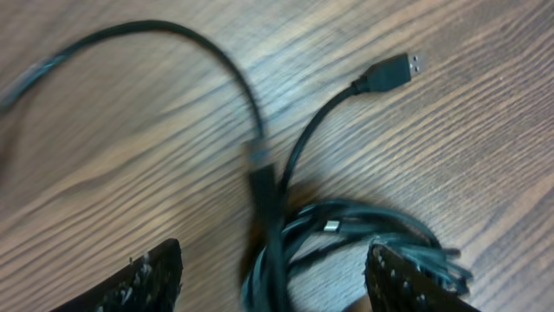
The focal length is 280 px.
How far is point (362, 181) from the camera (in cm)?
16.8
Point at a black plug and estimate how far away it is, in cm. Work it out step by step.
Position in the image: (391, 73)
Edge pixels: (353, 89), (421, 60)
Size in the image = √((421 - 353)² + (89 - 60)²) = 74 px
Real size ≈ 4.4 cm
Depth = focal length · real size / size in the image = 280 · 4.4 / 74 = 16.6 cm
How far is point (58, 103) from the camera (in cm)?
16.4
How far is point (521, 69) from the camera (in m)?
0.166
